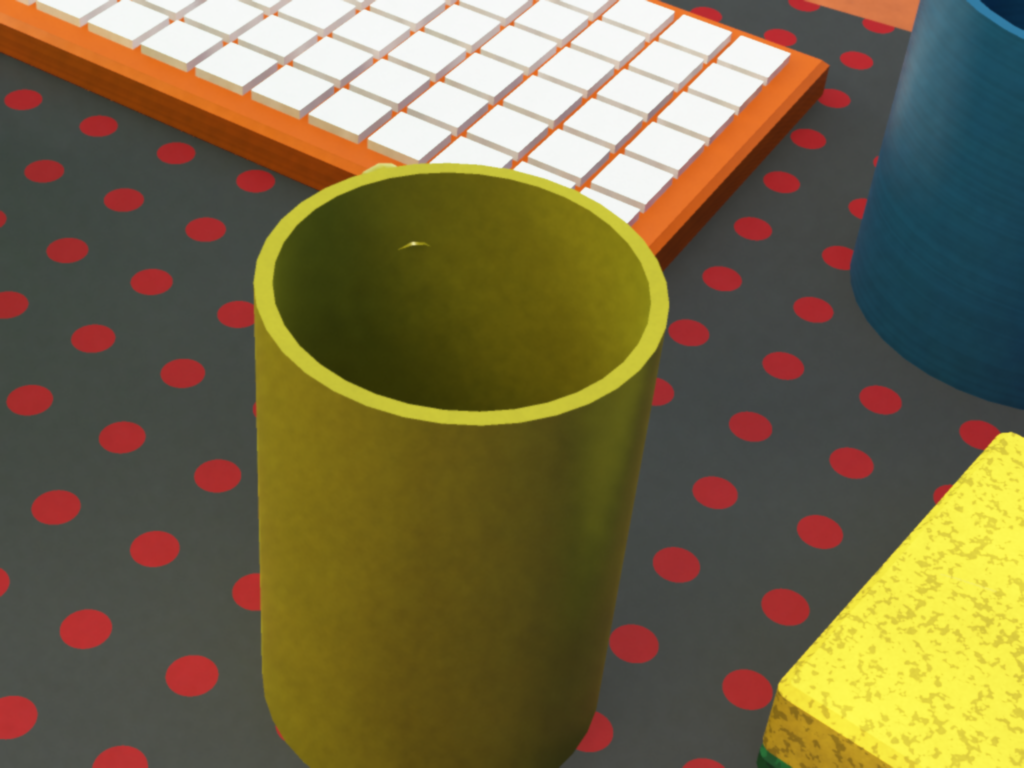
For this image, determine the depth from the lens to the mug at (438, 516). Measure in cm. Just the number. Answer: 27.8
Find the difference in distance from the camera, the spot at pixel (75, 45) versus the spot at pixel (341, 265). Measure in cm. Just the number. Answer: 17.6
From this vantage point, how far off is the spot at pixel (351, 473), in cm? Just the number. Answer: 27.7
